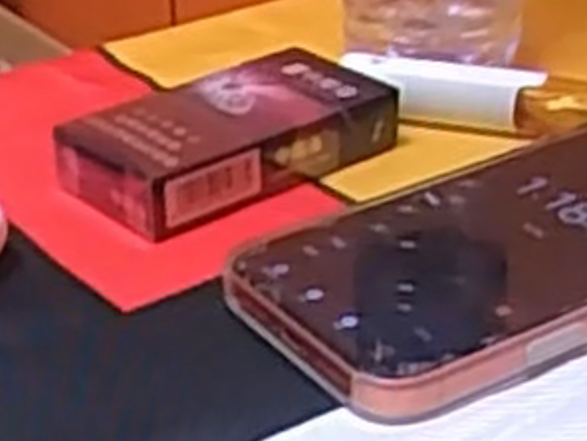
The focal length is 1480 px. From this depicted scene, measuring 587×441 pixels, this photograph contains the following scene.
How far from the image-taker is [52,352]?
0.376m

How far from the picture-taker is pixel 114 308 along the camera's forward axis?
0.395 m

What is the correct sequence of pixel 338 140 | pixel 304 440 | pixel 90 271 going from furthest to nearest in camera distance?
pixel 338 140 → pixel 90 271 → pixel 304 440

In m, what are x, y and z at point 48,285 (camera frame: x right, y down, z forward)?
(-0.067, 0.018, 0.406)

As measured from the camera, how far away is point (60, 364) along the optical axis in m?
0.370

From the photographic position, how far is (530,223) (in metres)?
0.408

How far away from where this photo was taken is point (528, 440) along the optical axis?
0.337 metres

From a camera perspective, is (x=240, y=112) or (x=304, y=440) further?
(x=240, y=112)

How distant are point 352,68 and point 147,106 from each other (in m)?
0.071

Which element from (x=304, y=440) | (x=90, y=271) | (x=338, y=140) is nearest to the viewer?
(x=304, y=440)

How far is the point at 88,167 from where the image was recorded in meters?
0.449

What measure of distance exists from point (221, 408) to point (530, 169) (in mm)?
137

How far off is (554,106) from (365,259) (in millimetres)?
115

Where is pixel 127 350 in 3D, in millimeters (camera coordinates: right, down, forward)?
(-42, 33, 376)

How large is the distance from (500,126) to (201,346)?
6.02 inches

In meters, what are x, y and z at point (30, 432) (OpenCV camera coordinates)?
(-0.061, 0.049, 0.343)

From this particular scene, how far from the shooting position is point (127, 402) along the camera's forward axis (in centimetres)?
35.3

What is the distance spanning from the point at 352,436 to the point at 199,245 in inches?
3.98

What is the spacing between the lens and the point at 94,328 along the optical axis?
0.386 metres

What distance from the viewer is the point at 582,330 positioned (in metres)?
0.367

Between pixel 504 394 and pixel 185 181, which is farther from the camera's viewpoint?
pixel 185 181

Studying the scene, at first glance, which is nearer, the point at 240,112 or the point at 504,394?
the point at 504,394

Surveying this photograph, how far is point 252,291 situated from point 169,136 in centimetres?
7.7
